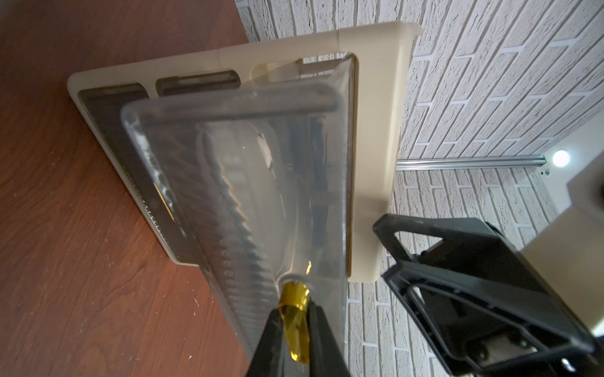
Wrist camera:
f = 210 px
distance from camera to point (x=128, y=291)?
21.9 cm.
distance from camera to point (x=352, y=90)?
12.8 cm.
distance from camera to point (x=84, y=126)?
18.1 cm.
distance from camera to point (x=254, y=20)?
48.5 cm.
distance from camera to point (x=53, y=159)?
16.2 cm.
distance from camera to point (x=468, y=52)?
50.4 cm.
